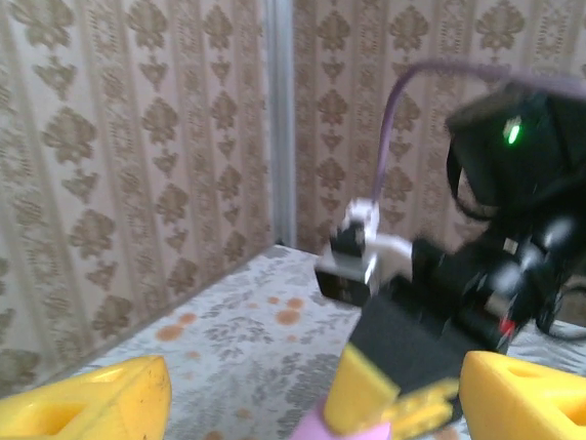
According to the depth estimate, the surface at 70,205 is 53.1 centimetres from the camera.
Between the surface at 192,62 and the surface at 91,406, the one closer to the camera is the surface at 91,406.
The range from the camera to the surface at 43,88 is 48.1 centimetres.
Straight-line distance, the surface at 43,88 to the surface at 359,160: 52.7 centimetres.
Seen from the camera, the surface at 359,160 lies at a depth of 78.9 centimetres.
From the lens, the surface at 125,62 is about 56.0 centimetres away.
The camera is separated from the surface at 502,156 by 21.6 centimetres.
